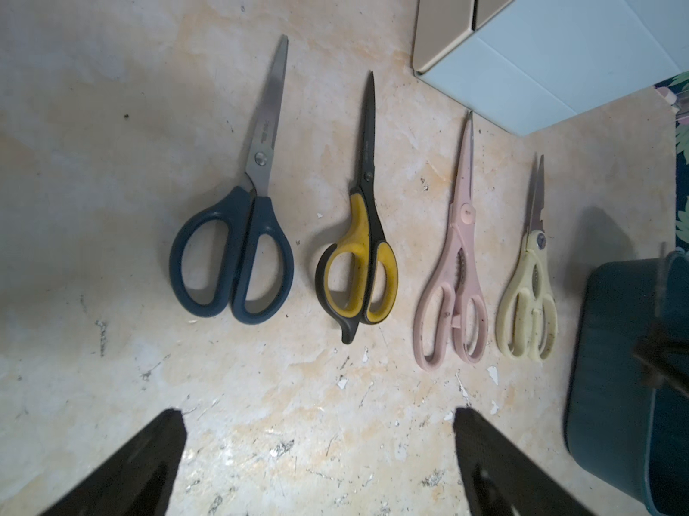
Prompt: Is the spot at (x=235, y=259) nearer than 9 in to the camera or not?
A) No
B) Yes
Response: B) Yes

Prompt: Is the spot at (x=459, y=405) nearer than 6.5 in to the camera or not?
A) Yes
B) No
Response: B) No

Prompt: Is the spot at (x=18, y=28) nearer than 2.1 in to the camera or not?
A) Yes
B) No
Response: B) No

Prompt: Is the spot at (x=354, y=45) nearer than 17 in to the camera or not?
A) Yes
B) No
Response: A) Yes

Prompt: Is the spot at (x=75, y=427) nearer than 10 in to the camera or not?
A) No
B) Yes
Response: B) Yes

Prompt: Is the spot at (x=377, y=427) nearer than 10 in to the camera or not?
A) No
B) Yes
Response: B) Yes

